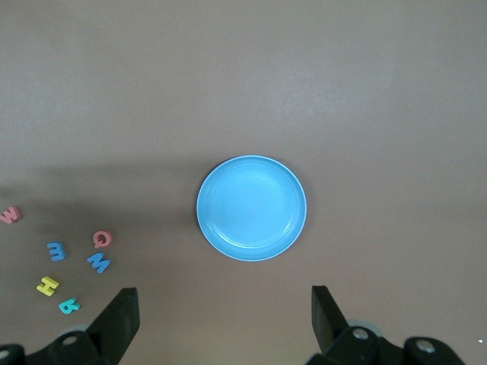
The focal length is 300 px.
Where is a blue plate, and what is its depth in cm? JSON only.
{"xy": [251, 205], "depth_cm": 54.9}
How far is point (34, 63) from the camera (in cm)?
51.2
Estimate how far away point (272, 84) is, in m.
0.512
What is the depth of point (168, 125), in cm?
52.8
